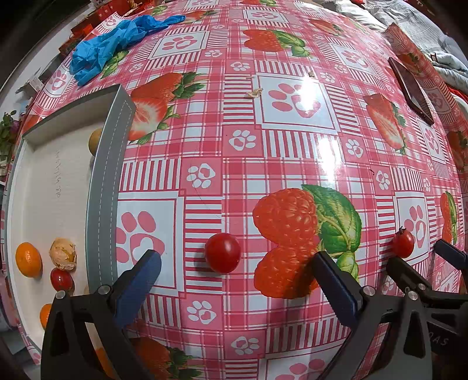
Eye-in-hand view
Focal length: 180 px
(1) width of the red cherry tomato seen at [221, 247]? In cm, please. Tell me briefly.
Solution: 2.0 cm
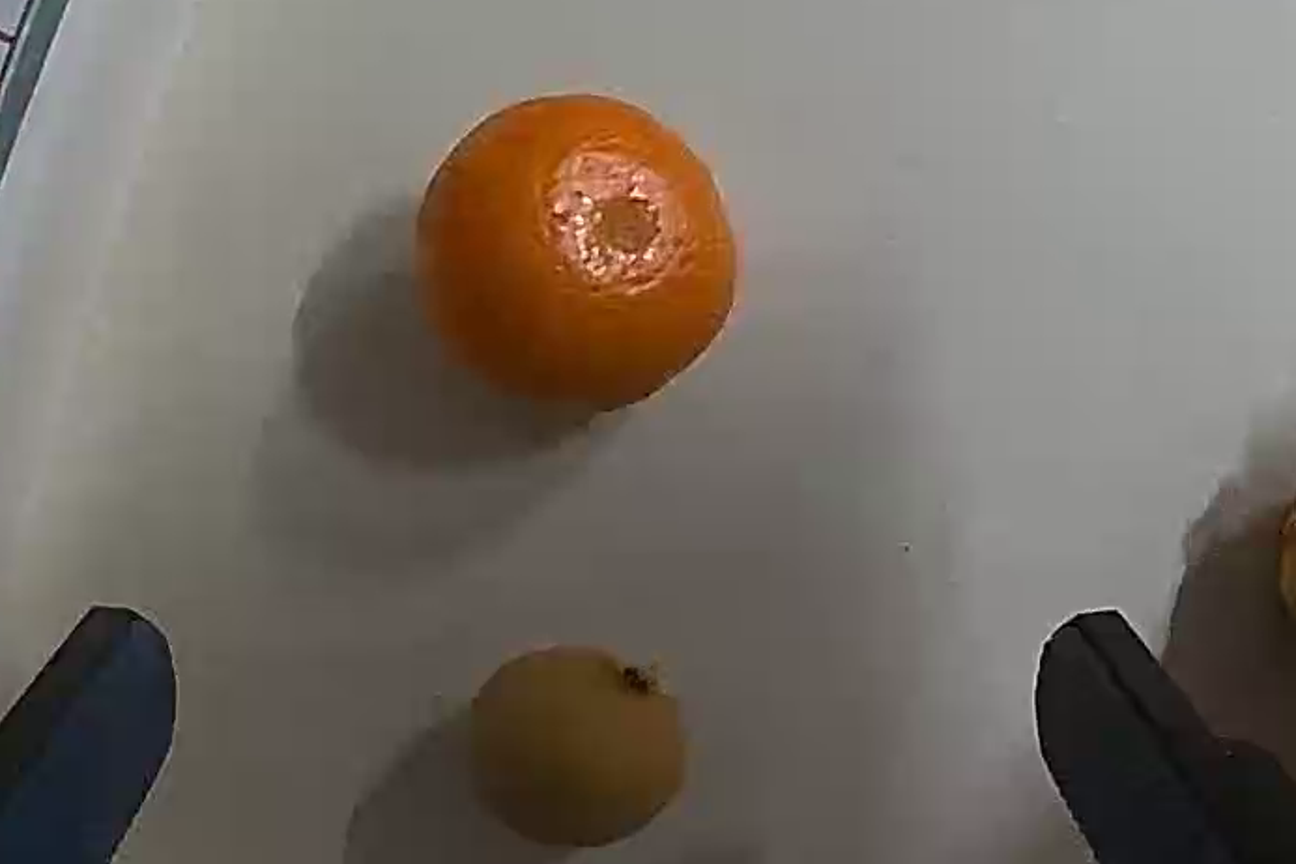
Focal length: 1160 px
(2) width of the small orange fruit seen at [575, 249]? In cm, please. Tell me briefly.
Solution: 3.7 cm
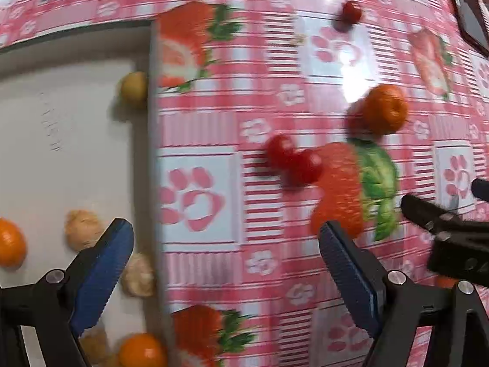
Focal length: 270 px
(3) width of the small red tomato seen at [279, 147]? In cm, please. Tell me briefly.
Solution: 2.0 cm
